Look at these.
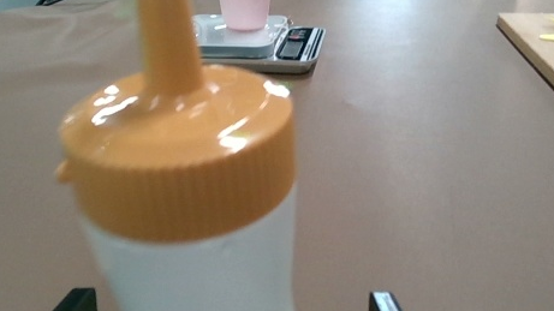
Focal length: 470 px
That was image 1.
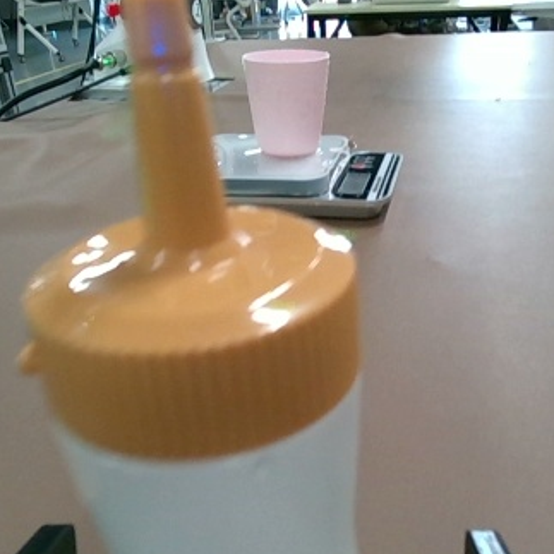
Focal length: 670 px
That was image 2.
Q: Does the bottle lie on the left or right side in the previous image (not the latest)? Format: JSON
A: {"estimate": "left"}
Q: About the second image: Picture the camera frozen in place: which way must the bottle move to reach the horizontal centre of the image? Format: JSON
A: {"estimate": "right"}
